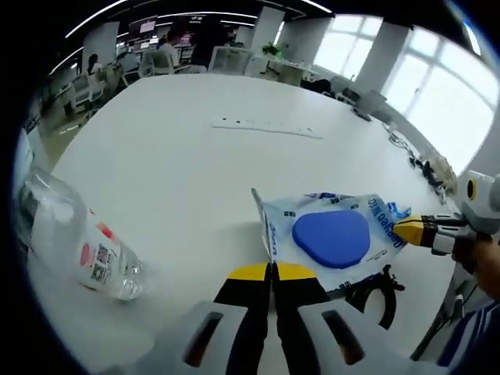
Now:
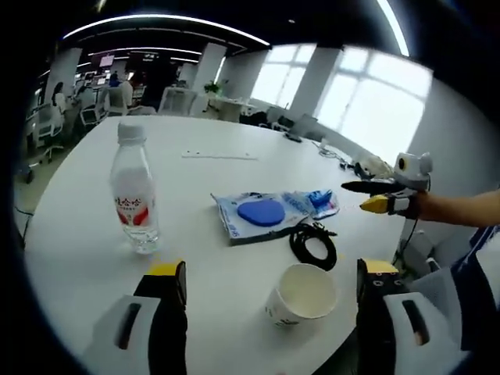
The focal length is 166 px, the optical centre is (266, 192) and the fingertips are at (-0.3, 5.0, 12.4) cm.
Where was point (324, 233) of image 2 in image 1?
[391, 286]
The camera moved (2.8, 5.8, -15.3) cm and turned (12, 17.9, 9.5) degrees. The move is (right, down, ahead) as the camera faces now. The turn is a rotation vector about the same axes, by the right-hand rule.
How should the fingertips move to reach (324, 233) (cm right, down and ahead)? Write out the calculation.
In image 1: (391, 286)
Lens distortion: too large to triangulate
Depth: about 34.3 cm
Right of the camera: about 12.8 cm
Down from the camera: about 9.1 cm
From the fingertips = (right, down, depth) - fingertips = (12.8, 9.1, 34.3) - (-0.3, 5.0, 12.4) = (13.1, 4.1, 21.9) cm
Between the fingers? no
